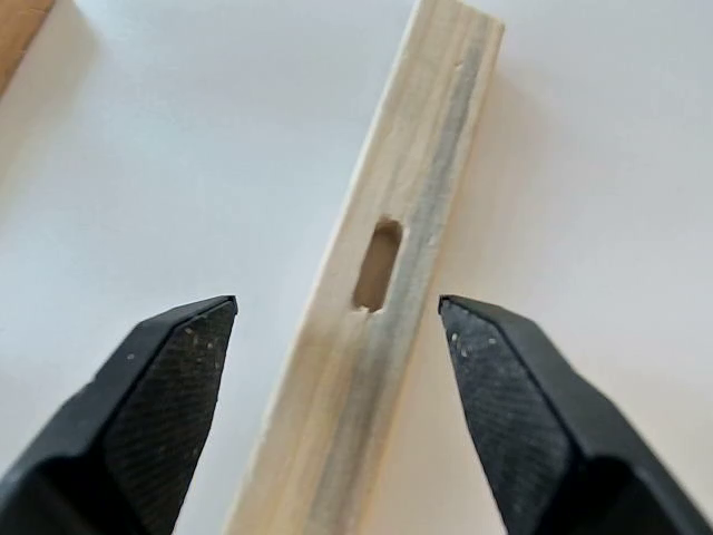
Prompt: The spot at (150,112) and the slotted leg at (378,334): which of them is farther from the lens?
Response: The spot at (150,112).

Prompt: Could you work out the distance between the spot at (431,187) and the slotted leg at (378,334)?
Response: 2.1 inches.

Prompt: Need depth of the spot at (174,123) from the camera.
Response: 5.4 inches.

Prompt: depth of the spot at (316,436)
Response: 3.8 inches.

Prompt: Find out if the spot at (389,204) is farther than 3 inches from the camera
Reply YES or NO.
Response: YES.

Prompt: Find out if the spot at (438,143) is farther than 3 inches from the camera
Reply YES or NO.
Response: YES.

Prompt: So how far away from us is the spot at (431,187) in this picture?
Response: 4.5 inches.

